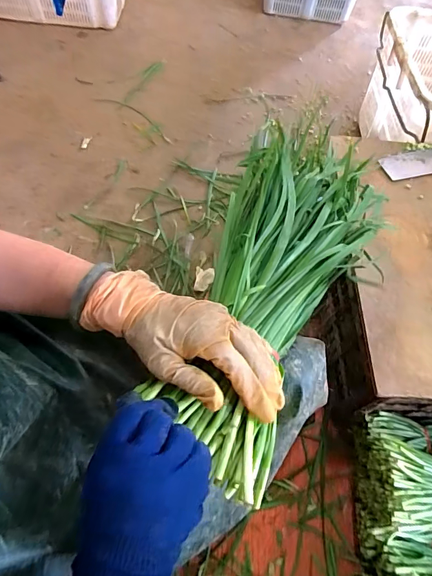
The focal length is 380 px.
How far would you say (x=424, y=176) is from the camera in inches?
31.06

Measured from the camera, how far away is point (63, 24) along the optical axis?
1.412m

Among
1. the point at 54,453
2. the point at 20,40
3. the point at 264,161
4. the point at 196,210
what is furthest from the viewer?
the point at 20,40

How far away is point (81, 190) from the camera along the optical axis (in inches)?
41.58

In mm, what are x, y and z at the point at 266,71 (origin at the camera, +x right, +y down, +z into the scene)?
(198, -850, 1381)

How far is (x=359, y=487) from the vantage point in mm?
752

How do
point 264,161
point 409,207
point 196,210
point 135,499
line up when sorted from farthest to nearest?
point 196,210, point 409,207, point 264,161, point 135,499

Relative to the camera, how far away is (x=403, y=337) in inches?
24.19

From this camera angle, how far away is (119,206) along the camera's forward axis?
104.9 cm

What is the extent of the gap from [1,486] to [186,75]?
144.7 cm

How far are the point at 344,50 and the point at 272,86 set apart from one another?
1.635 feet

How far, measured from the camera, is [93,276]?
0.356m

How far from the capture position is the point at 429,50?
1080mm

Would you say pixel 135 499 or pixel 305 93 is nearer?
pixel 135 499

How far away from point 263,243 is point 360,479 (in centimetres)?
56.6

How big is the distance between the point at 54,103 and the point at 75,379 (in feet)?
3.757

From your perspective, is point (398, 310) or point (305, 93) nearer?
point (398, 310)

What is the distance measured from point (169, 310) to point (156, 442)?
10.5cm

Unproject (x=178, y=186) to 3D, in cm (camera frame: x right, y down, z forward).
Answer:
(-10.9, -30.4, 109.0)

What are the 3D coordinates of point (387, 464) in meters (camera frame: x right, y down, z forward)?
(0.277, 0.278, 0.654)

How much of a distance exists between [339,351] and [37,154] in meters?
1.003

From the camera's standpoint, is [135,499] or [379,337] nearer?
[135,499]

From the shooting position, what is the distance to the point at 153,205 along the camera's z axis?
106.0 centimetres
